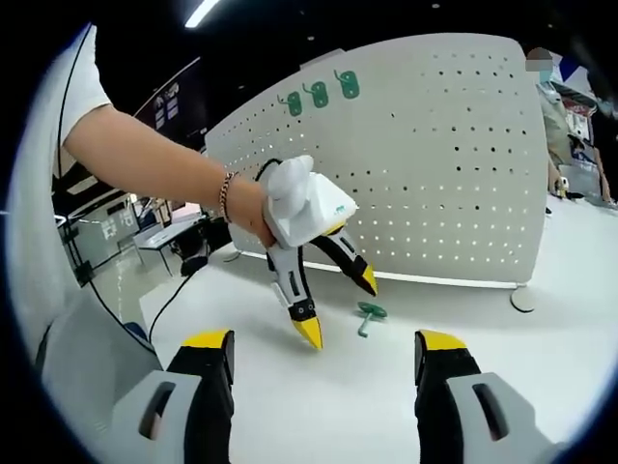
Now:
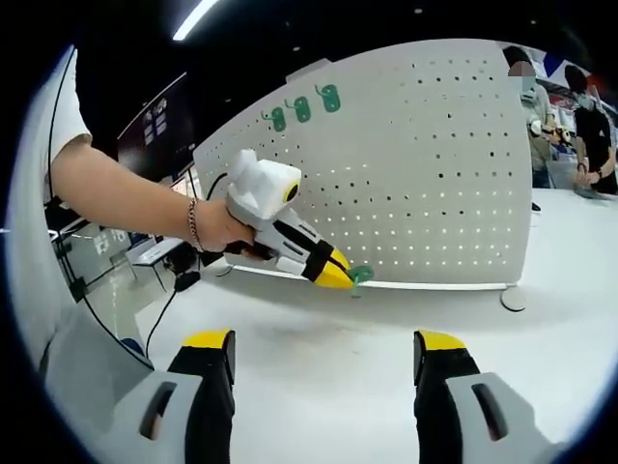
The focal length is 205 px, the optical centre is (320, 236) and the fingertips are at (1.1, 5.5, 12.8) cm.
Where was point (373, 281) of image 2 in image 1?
[382, 272]
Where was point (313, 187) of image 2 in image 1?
[328, 173]
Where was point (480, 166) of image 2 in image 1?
[497, 162]
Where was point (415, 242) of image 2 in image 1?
[429, 234]
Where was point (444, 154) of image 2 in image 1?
[463, 147]
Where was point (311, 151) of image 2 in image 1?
[327, 137]
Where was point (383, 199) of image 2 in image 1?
[400, 189]
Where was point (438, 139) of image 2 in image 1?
[457, 132]
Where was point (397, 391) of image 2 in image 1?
[400, 389]
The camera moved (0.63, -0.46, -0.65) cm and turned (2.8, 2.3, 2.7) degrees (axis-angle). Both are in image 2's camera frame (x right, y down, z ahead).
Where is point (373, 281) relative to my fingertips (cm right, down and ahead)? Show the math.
Same point in image 1: (382, 272)
Lens distortion: small
With the camera's turn undone = (382, 272) rotated by (-2.8, -2.3, -2.7) degrees = (376, 279)
Disparity in x = 376 - 373 = 3 px, too small to triangulate
Depth ~ 34.7 cm
Right of the camera ~ 9.3 cm
Down from the camera ~ 7.9 cm
Offset = (right, down, depth) - fingertips = (9.3, 7.9, 34.7) - (1.1, 5.5, 12.8) = (8.2, 2.4, 21.9) cm
Is that point where the fingertips would close? no
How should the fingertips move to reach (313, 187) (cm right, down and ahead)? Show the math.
Same point in image 1: (328, 173)
Lens distortion: small
With the camera's turn undone = (328, 173) rotated by (-2.8, -2.3, -2.7) degrees = (317, 184)
Disparity in x = 317 - 313 = 4 px, too small to triangulate
Depth ~ 32.9 cm
Right of the camera ~ -1.2 cm
Down from the camera ~ -8.2 cm
Offset = (right, down, depth) - fingertips = (-1.2, -8.2, 32.9) - (1.1, 5.5, 12.8) = (-2.3, -13.7, 20.1) cm
Is that point where the fingertips would close? no
